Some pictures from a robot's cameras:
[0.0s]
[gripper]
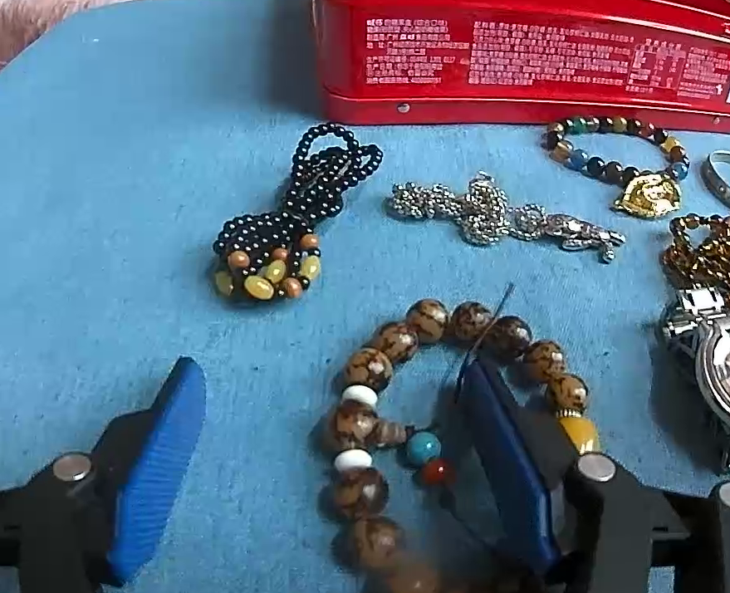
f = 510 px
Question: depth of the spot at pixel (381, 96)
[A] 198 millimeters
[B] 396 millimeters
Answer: A

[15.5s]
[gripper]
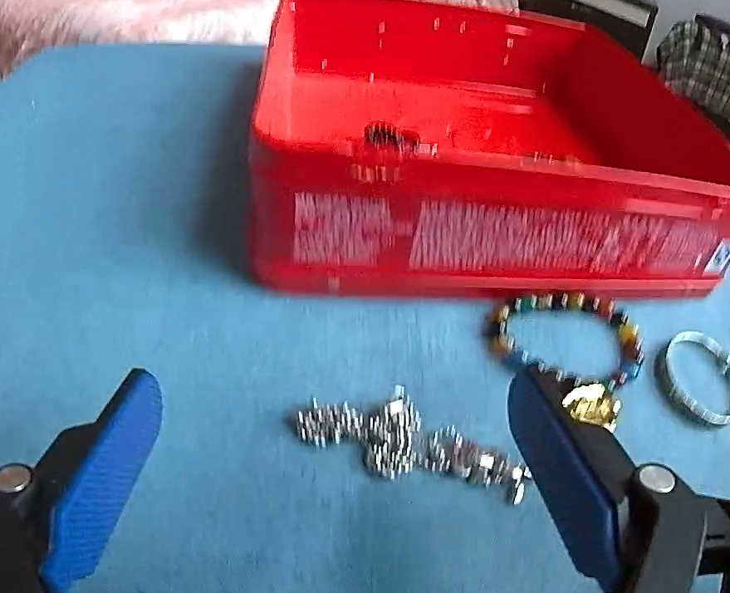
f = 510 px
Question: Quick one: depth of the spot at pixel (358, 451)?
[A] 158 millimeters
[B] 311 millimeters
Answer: A

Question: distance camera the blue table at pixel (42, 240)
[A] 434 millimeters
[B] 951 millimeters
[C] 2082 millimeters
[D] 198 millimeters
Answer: D

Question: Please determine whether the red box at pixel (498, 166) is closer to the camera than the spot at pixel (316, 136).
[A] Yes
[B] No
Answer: A

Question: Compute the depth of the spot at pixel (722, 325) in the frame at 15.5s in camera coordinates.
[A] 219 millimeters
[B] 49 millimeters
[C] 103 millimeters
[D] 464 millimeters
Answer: A

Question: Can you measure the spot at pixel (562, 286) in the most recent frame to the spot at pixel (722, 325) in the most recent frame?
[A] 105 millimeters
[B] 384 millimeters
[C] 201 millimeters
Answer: A

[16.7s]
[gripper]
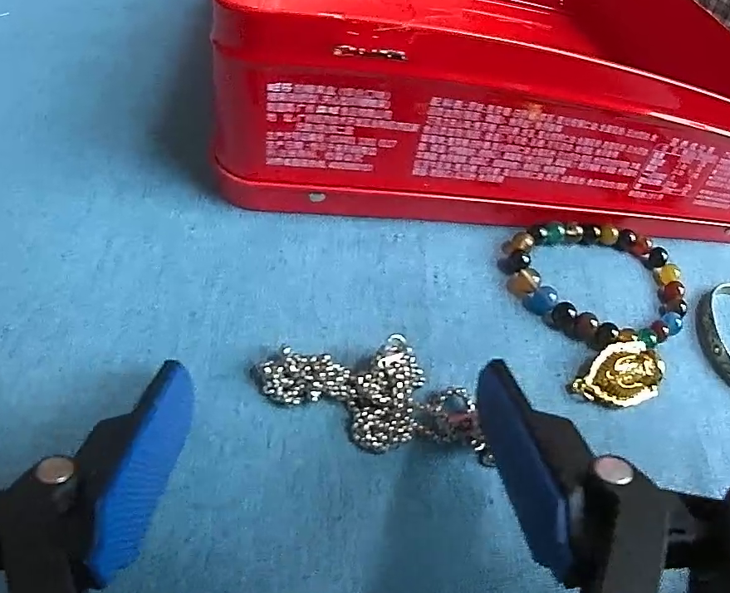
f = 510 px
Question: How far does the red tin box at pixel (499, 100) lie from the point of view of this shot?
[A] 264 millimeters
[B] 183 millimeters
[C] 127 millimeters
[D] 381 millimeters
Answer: C

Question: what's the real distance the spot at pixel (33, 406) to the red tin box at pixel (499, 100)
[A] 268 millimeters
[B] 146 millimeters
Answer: B

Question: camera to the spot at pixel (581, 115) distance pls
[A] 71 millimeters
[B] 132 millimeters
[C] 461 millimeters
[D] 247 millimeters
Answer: B

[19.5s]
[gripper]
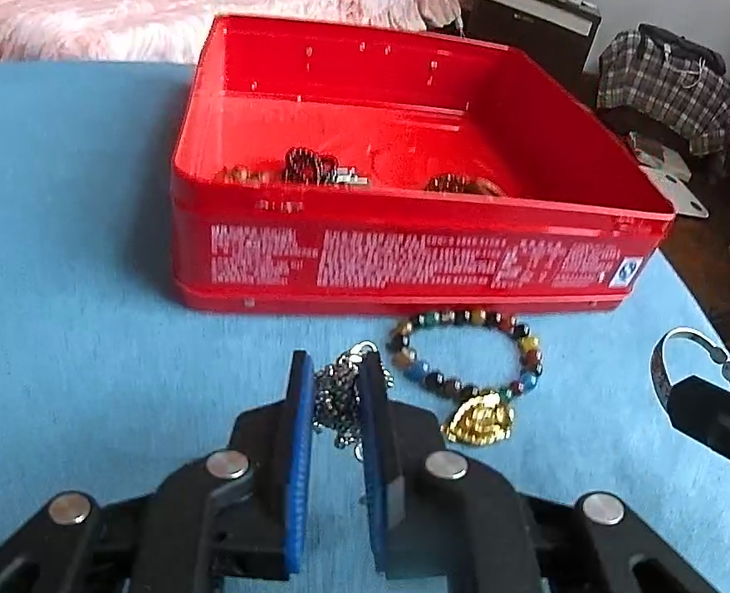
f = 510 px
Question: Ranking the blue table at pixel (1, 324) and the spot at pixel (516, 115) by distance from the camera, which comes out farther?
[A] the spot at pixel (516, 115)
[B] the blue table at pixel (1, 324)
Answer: A

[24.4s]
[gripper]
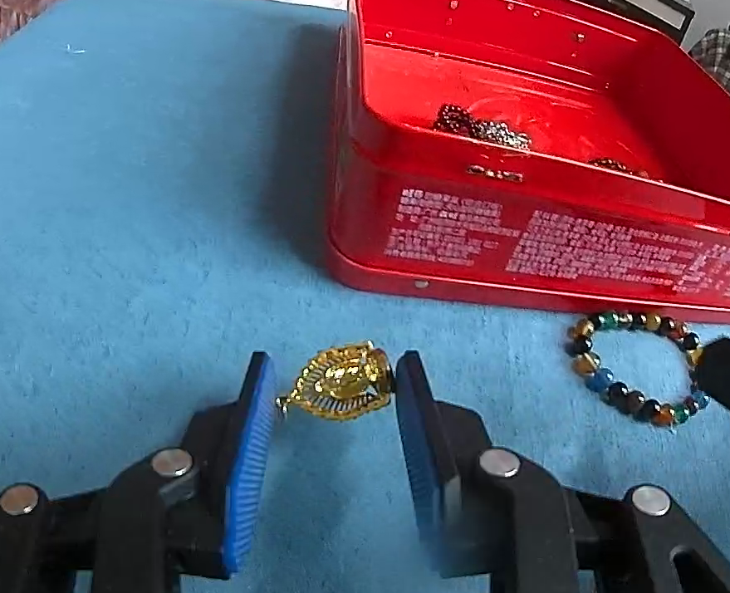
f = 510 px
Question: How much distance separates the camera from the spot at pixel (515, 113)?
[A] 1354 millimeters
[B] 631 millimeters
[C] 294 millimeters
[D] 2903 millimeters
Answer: C

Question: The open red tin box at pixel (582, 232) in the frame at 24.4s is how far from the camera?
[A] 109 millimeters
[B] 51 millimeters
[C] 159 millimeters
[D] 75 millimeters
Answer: C

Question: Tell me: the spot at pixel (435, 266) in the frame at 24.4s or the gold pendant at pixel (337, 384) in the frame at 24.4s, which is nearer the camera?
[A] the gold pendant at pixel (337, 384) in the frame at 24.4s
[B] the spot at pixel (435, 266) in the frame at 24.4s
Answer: A

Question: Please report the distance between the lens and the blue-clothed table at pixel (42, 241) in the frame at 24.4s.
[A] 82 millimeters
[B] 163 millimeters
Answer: B

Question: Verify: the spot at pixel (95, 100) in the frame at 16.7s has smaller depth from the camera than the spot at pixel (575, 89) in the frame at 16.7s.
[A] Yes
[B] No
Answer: B

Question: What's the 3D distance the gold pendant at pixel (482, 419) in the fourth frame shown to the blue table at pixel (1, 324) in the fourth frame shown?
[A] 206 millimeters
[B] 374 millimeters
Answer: A

